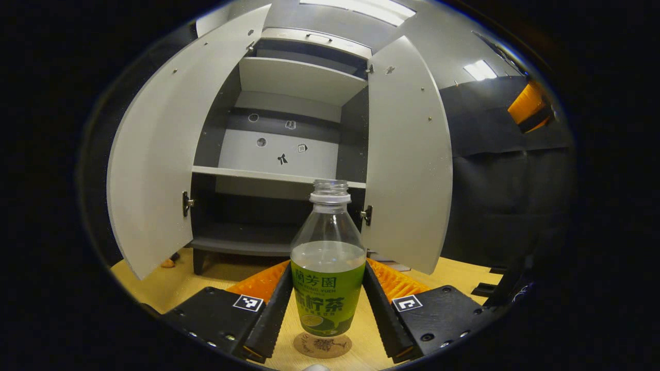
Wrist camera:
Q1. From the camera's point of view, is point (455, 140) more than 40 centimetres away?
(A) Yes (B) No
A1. (A)

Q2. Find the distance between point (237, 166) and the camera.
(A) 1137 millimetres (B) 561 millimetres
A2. (B)

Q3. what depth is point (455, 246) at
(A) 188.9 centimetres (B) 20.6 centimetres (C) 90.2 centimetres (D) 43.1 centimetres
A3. (C)

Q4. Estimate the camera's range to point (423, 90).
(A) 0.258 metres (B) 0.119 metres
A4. (A)

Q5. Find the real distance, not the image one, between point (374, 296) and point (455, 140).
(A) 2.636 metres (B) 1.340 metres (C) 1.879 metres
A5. (B)

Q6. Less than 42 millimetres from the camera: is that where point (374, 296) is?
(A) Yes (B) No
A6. (B)

